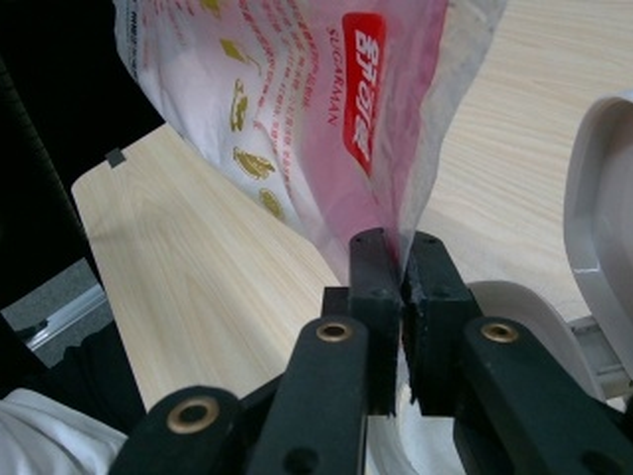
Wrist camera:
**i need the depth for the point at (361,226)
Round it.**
around 11 cm

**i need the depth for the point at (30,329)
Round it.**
around 138 cm

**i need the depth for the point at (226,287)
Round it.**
around 36 cm

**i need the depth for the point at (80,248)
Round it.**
around 134 cm

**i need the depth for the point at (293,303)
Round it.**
around 32 cm

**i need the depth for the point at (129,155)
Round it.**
around 58 cm

